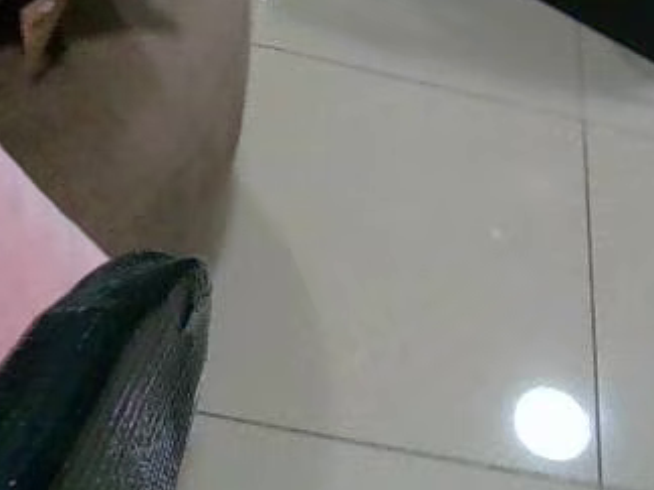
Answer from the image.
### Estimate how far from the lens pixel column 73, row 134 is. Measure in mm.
558

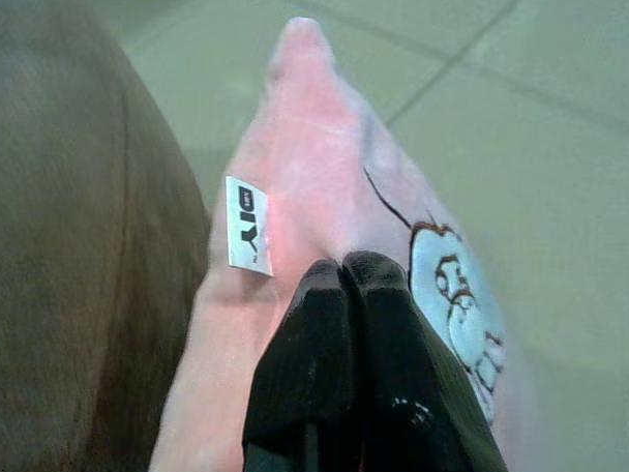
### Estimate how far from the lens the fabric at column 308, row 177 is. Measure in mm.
138

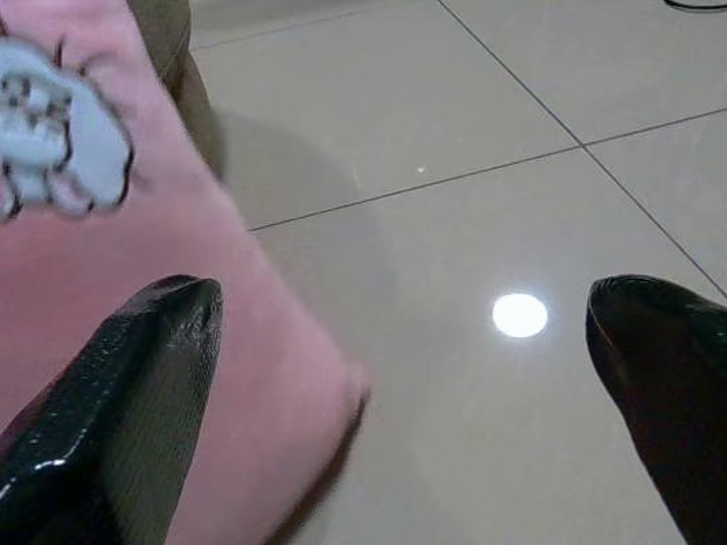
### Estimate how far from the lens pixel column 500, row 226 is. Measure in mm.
634

